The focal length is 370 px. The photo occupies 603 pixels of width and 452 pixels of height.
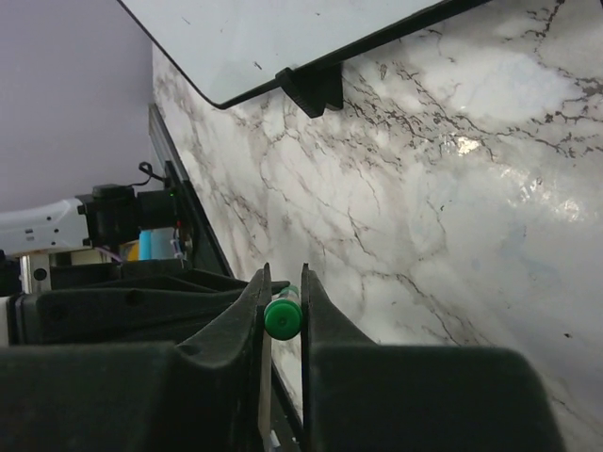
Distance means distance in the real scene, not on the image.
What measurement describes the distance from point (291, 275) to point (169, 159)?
463mm

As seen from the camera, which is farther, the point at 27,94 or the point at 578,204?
the point at 27,94

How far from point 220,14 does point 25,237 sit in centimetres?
43.0

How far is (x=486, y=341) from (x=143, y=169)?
0.618 metres

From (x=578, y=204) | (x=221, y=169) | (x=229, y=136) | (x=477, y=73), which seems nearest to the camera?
(x=578, y=204)

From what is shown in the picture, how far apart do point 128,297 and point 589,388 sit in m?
0.192

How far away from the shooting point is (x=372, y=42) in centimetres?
14.4

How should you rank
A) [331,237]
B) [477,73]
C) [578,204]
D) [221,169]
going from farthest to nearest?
[221,169] → [331,237] → [477,73] → [578,204]

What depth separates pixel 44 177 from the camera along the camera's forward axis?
0.761 m

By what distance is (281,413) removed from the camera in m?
0.357

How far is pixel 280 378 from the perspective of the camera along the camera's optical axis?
1.136 ft

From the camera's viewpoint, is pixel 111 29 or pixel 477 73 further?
pixel 111 29

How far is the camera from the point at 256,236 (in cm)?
34.4

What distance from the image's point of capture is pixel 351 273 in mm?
222

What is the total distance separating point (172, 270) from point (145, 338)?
0.064 meters

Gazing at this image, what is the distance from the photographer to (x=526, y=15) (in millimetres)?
119

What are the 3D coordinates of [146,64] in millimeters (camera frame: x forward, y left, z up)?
(704, 303, 314)

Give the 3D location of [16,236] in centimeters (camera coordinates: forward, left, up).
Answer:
(46.2, 36.3, -1.1)

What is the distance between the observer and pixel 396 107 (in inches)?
6.80

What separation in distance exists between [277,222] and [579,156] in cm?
22.0

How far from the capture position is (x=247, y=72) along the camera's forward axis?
0.232 m

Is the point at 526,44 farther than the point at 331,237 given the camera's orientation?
No

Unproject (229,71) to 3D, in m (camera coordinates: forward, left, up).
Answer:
(0.247, 0.050, 0.105)
